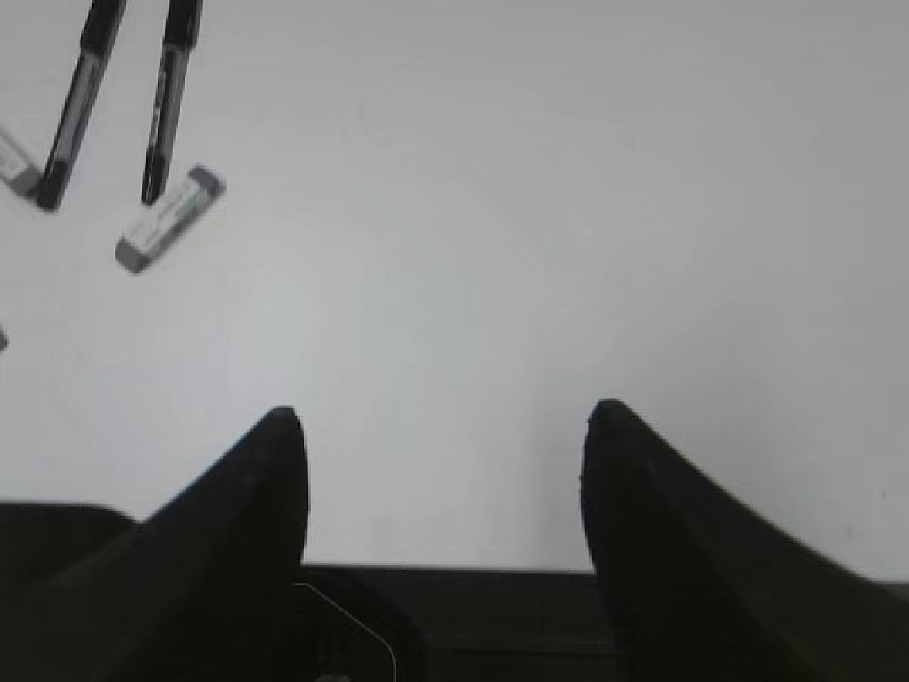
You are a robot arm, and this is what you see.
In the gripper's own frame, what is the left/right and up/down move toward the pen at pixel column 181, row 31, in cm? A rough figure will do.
Left 13 cm / up 6 cm.
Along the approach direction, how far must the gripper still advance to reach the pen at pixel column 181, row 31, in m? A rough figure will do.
Roughly 0.30 m.
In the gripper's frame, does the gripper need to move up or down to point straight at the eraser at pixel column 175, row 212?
Down.
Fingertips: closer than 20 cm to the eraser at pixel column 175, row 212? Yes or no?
No.
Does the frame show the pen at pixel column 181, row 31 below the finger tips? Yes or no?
No.
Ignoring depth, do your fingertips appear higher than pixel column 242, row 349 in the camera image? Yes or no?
No.
